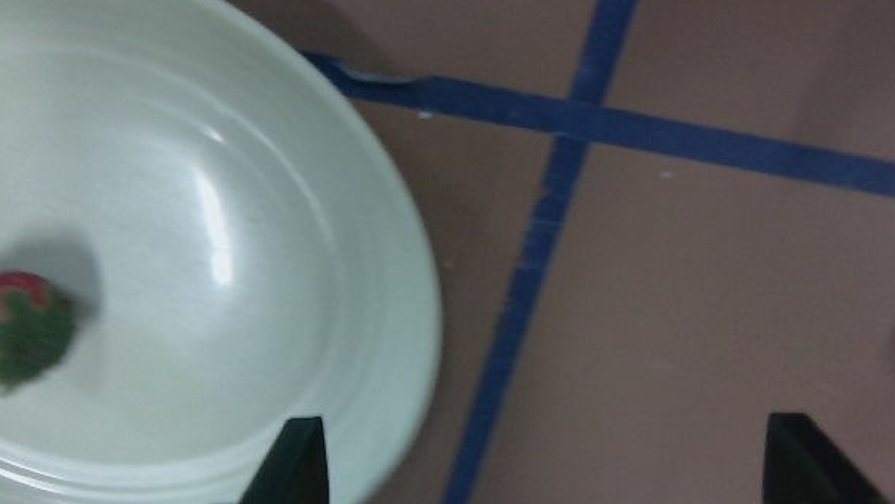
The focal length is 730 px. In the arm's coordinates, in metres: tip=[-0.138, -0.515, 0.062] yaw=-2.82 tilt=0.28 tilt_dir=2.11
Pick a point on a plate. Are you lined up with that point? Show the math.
Plate: at (175, 169)
Going straight down, the gripper lands at: (520, 286)
Error right in the image ≈ -0.088 m
Error up in the image ≈ 0.043 m
Image right, in the arm's axes = (cos(yaw), sin(yaw)) = (cos(-2.82), sin(-2.82)) = (-0.949, -0.316)
Image up, in the arm's axes = (-sin(yaw), cos(yaw)) = (0.316, -0.949)
Move = error right × image right + error up × image up = -0.088 × (-0.949, -0.316) + 0.043 × (0.316, -0.949) = (0.097, -0.013) m
Goal = tip + move = (-0.138, -0.515) + (0.097, -0.013) = (-0.041, -0.528) m
Distance to move = √(0.097² + (-0.013)²) = 0.098 m
Lined up (within 0.02 m)? 0.098 ≥ 0.02, so no
